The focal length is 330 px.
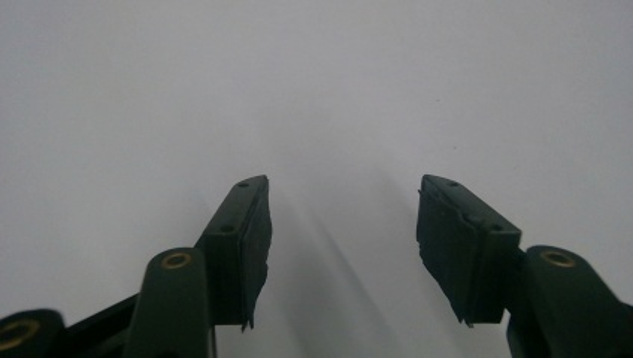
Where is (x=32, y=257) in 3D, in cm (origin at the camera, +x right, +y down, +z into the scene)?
(-10.3, 2.9, 11.7)

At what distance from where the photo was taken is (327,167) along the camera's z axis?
0.153 m

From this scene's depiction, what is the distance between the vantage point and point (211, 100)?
155mm

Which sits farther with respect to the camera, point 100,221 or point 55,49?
point 55,49

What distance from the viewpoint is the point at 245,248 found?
7.2cm

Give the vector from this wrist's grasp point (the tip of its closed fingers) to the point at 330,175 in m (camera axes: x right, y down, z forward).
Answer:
(-0.002, -0.008, 0.039)

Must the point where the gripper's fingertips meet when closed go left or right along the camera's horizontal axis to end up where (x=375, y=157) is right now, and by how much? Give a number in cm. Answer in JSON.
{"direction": "right", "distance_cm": 2.0}

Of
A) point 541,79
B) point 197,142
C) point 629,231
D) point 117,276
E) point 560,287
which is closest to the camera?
point 560,287

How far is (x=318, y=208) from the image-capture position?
0.475 ft

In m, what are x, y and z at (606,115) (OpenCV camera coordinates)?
(0.184, -0.040, 0.204)

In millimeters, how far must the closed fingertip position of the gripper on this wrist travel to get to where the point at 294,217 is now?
35

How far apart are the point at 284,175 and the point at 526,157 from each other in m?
0.135

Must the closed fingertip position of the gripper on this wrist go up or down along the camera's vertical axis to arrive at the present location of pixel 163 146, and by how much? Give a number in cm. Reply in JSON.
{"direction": "up", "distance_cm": 2.0}

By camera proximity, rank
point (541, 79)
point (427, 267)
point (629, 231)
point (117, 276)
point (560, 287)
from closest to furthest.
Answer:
point (560, 287), point (427, 267), point (117, 276), point (629, 231), point (541, 79)

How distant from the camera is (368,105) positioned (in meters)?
0.171

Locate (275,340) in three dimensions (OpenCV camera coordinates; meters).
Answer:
(-0.015, 0.061, 0.121)

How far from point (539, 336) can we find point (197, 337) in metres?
0.059

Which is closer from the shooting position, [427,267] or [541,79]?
[427,267]

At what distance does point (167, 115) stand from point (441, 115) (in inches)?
5.51

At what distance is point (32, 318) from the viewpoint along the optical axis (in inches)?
2.14

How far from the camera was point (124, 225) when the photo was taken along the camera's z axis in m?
0.127

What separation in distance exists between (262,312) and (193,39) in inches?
5.39

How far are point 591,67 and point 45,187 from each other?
31.9cm

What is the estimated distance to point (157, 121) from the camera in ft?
0.478

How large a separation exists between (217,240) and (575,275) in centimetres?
7.0

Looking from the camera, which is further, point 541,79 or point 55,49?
point 541,79

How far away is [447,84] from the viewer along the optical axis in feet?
0.618
